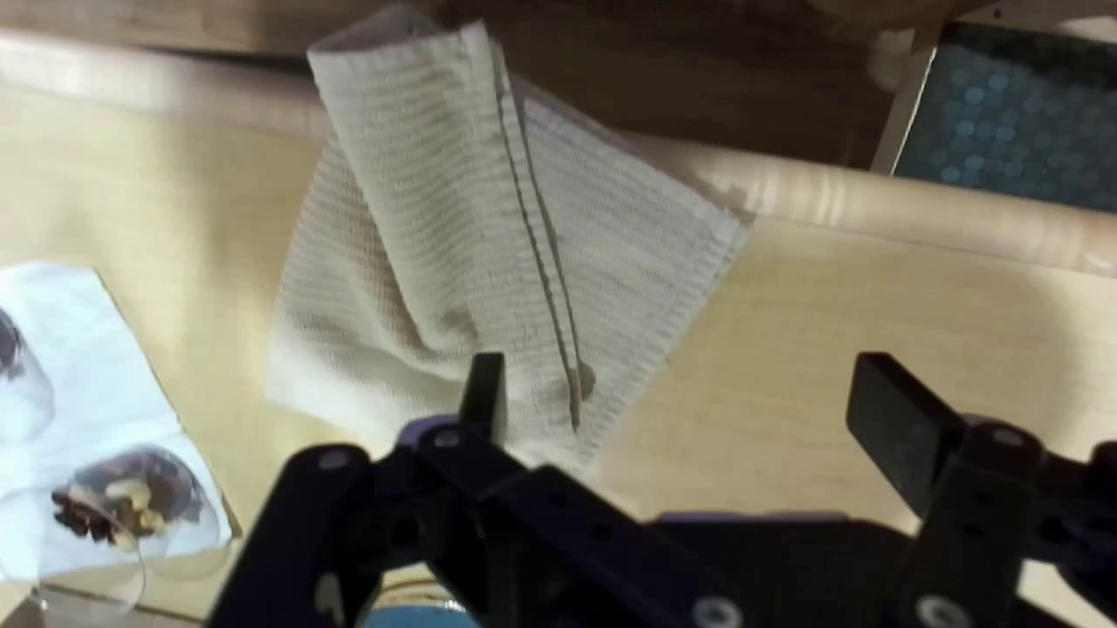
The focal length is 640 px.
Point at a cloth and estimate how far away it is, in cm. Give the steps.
Pixel: (436, 217)
Edge pixels: (317, 168), (639, 393)
Span in the image = √((639 − 317)² + (393 − 168)²) = 393 px
True span ≈ 19.5 cm
Depth = focal length × true span / span in the image = 640 × 19.5 / 393 = 31.8 cm
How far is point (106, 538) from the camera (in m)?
0.379
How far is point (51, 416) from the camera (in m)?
0.397
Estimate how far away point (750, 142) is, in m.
1.061
